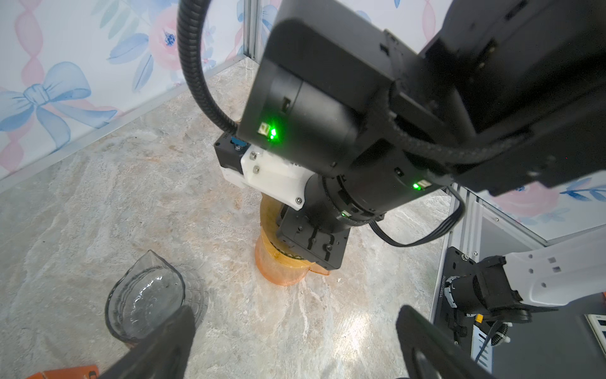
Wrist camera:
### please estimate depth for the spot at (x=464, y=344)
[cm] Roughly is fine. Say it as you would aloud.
thirty-nine centimetres

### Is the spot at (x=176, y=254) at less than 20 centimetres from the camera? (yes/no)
no

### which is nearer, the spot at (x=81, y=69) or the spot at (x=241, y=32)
the spot at (x=81, y=69)

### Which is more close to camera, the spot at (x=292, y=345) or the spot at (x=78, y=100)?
the spot at (x=292, y=345)

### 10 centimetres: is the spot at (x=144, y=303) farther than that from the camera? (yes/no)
yes

